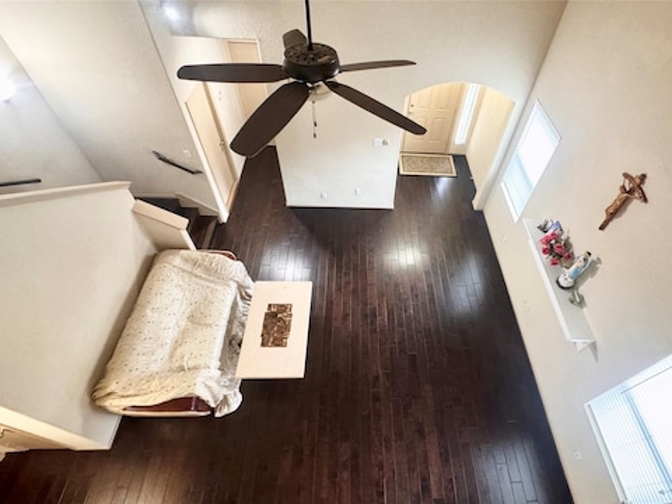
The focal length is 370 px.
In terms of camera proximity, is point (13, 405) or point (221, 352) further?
point (221, 352)

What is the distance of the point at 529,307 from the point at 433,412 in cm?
158

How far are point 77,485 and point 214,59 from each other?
4.79 m

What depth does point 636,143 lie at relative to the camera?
7.86 ft

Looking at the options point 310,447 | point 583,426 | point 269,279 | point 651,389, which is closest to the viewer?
point 651,389

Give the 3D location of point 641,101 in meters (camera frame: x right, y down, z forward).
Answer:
(2.16, -1.06, 2.37)

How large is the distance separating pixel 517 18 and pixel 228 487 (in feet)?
16.7

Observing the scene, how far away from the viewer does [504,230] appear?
4.58 meters

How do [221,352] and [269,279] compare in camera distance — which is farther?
[269,279]

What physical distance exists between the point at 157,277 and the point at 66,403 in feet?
4.18

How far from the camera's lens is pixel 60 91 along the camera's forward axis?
4.04 meters

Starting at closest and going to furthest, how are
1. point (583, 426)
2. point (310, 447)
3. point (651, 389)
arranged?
1. point (651, 389)
2. point (583, 426)
3. point (310, 447)

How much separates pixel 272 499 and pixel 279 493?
0.07 m

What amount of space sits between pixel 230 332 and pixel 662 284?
12.0ft

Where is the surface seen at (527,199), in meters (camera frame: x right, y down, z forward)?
(2.22, -0.60, 4.01)

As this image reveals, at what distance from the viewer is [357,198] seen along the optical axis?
17.5 feet

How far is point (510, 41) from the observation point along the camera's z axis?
11.8 ft

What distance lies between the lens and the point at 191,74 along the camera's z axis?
187 cm

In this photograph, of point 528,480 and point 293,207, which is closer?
point 528,480

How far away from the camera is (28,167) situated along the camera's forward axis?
397cm

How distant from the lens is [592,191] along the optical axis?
285 cm

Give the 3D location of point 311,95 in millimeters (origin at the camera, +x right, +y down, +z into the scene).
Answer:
(-103, -733, 1744)

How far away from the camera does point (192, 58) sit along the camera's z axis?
427 centimetres
